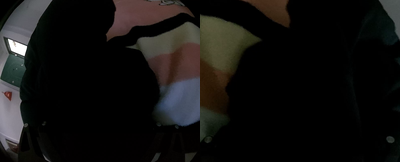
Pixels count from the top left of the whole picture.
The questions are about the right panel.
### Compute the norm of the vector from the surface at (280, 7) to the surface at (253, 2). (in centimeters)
7.0cm

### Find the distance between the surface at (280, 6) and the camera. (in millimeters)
193mm

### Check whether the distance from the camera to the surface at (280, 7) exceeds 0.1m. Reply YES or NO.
YES

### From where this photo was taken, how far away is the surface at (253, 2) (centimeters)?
13.3cm

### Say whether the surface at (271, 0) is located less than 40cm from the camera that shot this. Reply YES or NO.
YES

